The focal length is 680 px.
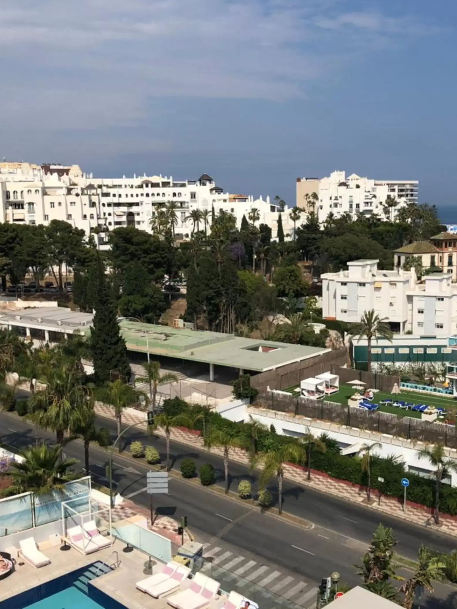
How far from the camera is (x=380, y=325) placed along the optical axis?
61427mm

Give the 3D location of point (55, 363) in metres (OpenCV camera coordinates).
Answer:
(-13.50, 4.68, 53.82)

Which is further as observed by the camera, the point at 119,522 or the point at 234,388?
the point at 234,388

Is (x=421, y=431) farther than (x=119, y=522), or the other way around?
(x=421, y=431)

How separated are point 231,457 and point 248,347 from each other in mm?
16672

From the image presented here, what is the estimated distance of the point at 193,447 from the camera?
46240mm

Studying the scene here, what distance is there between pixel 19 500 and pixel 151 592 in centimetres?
744

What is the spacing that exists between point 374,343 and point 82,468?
34.1m

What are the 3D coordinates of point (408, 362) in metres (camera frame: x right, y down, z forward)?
(16.58, 5.40, 61.91)

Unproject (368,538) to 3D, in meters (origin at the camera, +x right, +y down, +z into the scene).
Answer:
(6.89, 11.57, 32.84)

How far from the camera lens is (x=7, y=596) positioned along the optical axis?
24.8m

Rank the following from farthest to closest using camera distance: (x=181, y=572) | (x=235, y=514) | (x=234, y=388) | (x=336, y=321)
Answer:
(x=336, y=321)
(x=234, y=388)
(x=235, y=514)
(x=181, y=572)

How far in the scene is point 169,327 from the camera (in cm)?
7195

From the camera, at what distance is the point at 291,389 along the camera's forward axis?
5245 cm

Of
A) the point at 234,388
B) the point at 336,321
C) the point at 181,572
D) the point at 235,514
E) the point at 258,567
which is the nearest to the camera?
the point at 181,572

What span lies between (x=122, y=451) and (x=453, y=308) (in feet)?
142

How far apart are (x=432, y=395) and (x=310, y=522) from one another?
66.7 ft

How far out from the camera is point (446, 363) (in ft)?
198

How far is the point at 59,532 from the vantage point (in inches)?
1158

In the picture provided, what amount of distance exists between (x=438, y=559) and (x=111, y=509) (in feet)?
48.2

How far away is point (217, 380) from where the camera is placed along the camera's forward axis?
5711 centimetres

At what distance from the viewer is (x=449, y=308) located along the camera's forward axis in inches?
2894
